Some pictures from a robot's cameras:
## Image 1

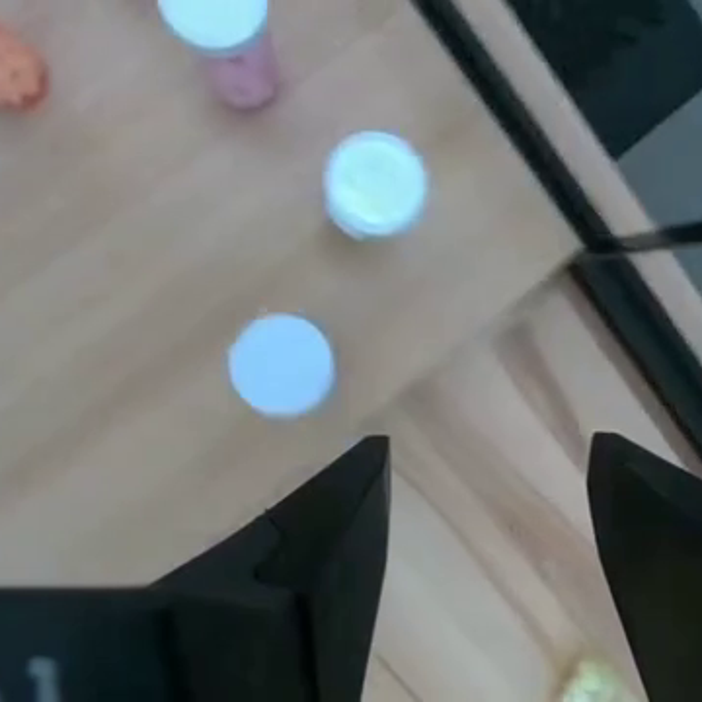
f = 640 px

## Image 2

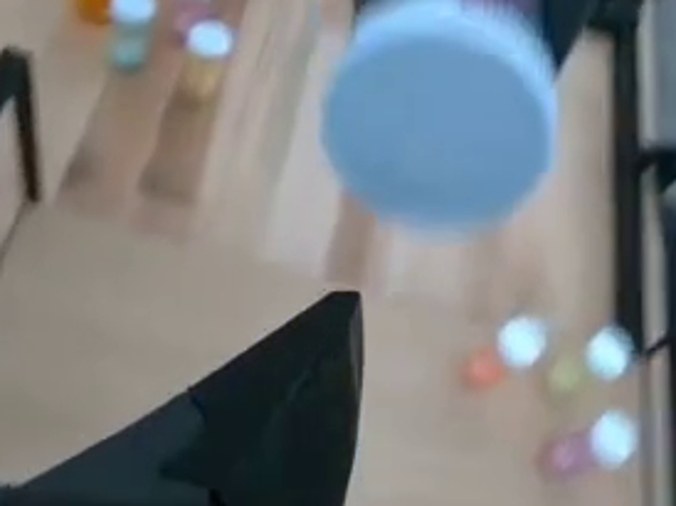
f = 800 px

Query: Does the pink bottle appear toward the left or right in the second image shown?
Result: right
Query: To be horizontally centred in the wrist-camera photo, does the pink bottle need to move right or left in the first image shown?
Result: right
